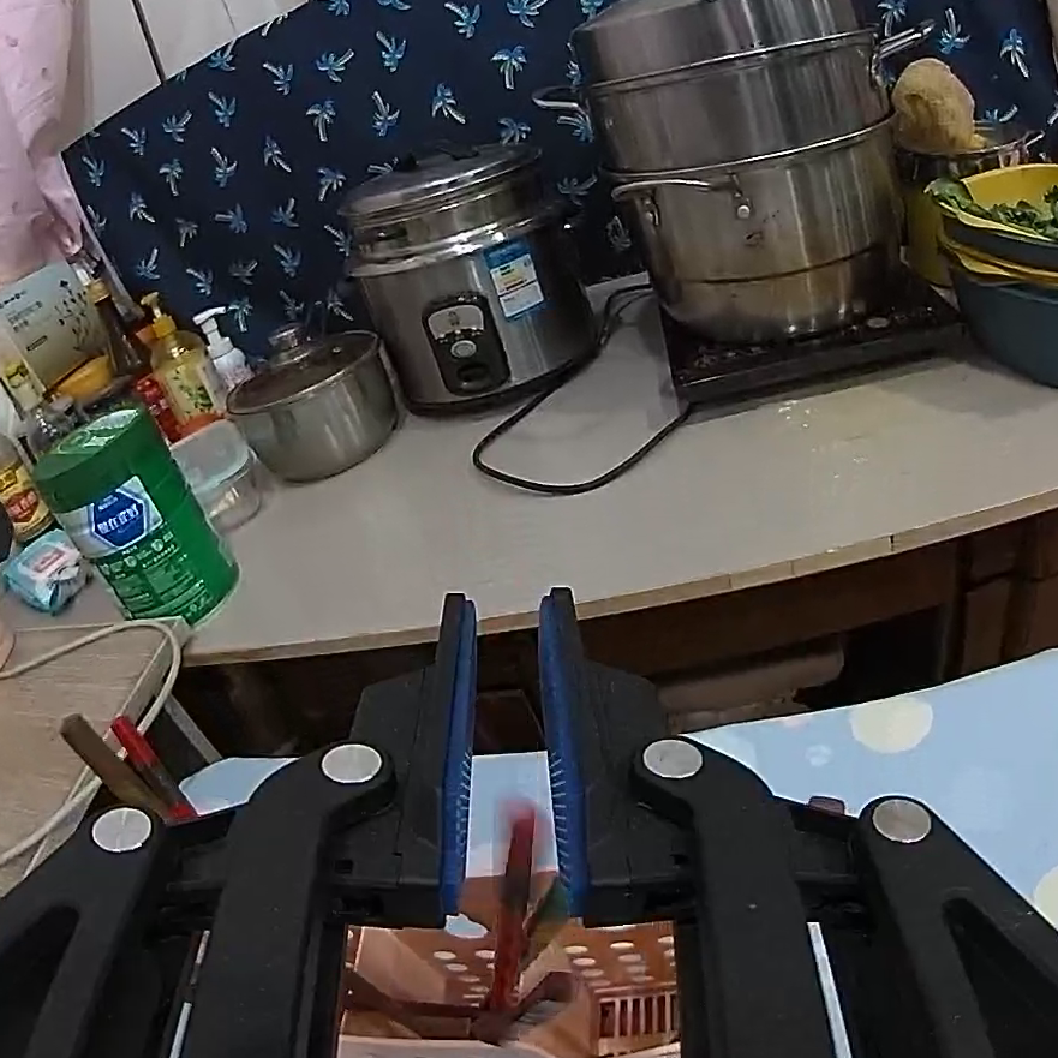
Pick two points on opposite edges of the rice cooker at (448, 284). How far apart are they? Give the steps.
Physical span ≈ 22.9 cm
Opposite edges: (368, 311), (571, 244)
Span in the image = sqrt((571 - 368)^2 + (311 - 244)^2) = 214 px
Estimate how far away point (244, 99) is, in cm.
92.6
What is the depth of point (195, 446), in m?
0.827
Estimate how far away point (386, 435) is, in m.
0.829
